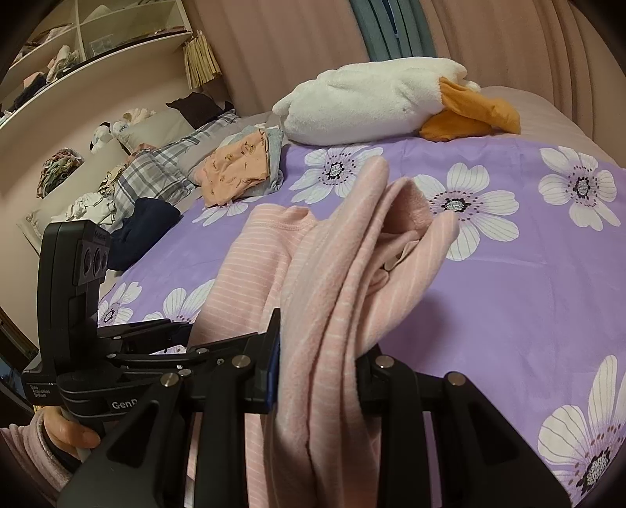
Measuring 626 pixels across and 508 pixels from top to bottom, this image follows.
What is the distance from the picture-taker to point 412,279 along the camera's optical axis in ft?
0.313

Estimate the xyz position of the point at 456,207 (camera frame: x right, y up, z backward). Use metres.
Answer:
(0.239, 0.081, -0.346)

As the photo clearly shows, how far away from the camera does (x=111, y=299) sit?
48.9 cm

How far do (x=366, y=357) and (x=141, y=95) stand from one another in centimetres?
189.3

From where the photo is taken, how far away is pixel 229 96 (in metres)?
1.399

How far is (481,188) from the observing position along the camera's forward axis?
358mm

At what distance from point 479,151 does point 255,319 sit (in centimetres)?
49.0

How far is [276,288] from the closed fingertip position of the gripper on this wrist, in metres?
0.048

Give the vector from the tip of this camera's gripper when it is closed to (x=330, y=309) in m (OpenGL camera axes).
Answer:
(0.005, 0.017, 0.045)

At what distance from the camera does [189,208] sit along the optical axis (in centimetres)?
77.4

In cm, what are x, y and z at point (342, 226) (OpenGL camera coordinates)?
(1.1, 1.1, -9.3)

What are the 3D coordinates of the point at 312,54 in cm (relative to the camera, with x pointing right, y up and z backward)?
(-0.5, 112.9, -99.2)

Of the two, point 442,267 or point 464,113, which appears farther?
point 464,113

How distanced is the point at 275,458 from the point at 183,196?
3.557 ft

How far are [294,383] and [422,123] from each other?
1.843ft

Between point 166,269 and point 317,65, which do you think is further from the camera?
point 317,65

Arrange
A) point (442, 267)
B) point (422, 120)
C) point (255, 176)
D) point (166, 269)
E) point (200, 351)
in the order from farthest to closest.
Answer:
point (255, 176) > point (166, 269) > point (422, 120) > point (442, 267) > point (200, 351)

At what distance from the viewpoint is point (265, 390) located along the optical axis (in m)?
0.069

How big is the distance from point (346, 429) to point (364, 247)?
72 mm

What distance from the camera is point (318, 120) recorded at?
1.694 feet

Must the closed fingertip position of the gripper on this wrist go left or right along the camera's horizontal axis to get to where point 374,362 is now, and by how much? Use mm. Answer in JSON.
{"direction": "right", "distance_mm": 21}

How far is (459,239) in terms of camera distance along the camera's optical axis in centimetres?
29.5

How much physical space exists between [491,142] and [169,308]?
0.713 metres

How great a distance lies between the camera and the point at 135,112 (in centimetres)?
99.6

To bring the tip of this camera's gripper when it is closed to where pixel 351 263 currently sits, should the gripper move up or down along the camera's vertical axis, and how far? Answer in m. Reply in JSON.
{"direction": "up", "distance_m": 0.033}

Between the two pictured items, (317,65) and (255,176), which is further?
(317,65)

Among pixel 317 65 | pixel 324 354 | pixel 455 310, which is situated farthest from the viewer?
pixel 317 65
